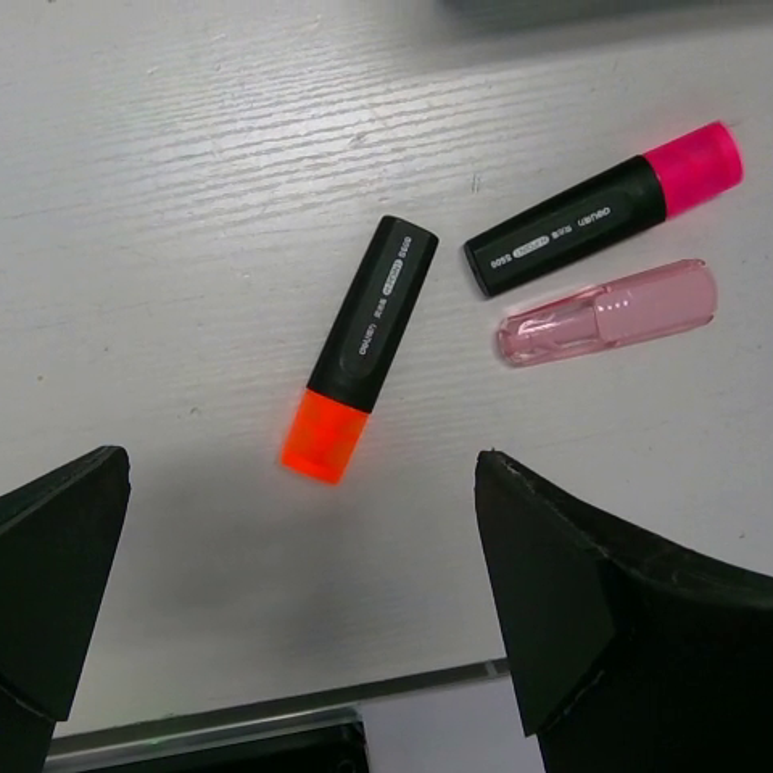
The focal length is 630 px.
the orange-tipped pen depth:
24.0 cm
the pink translucent stick estimated length:
8.7 cm
the pink translucent stick depth from viewpoint:
24.5 cm
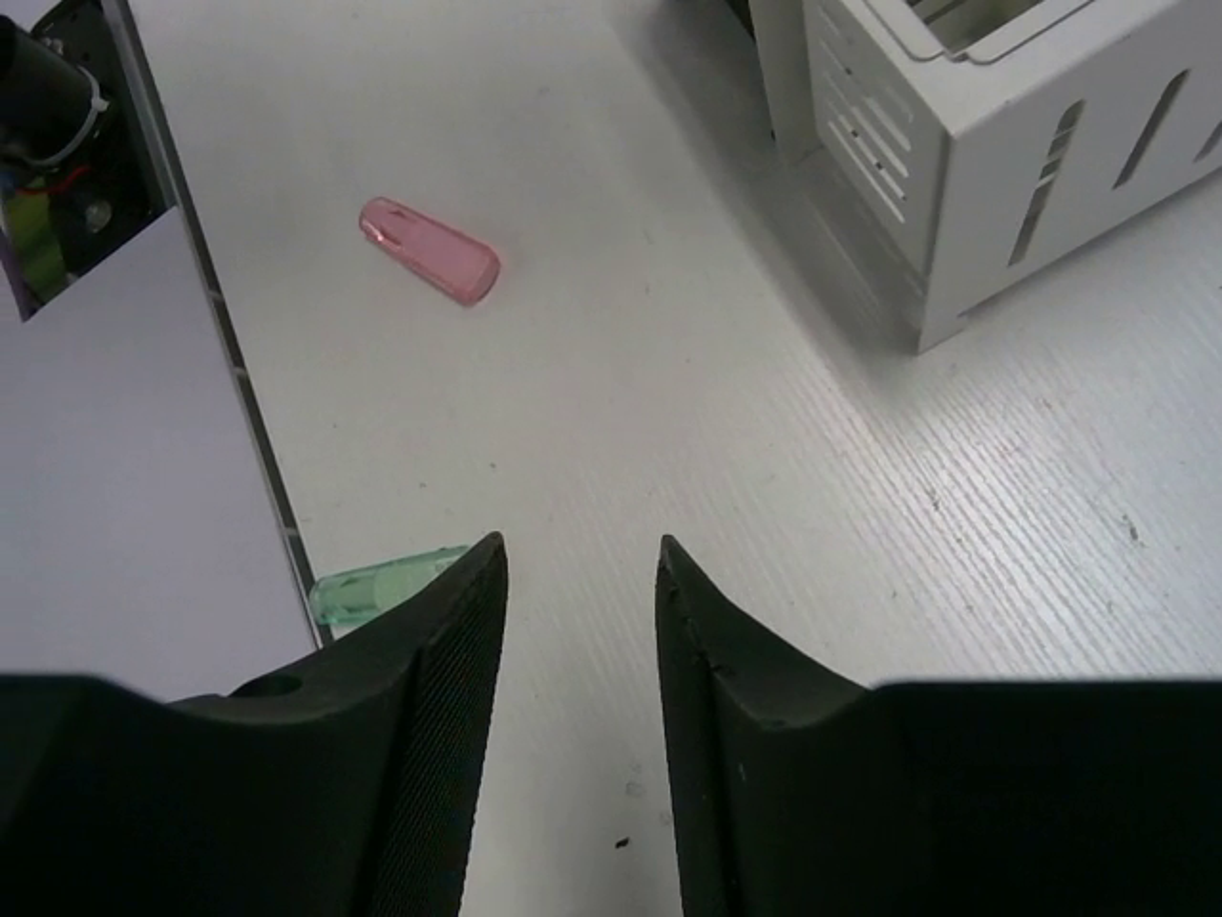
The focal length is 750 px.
the pink translucent stick depth:
35.4 cm
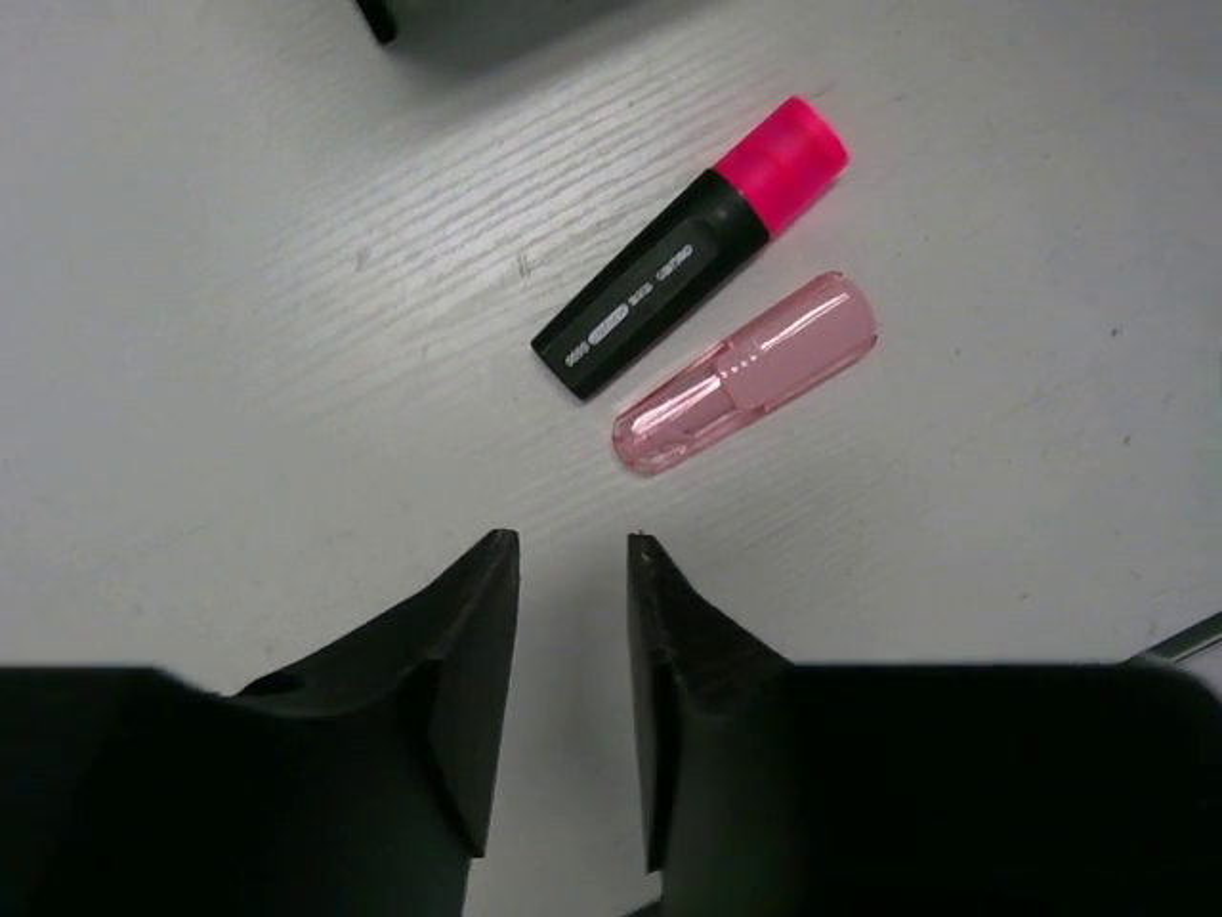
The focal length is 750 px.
the black marker depth:
21.7 cm
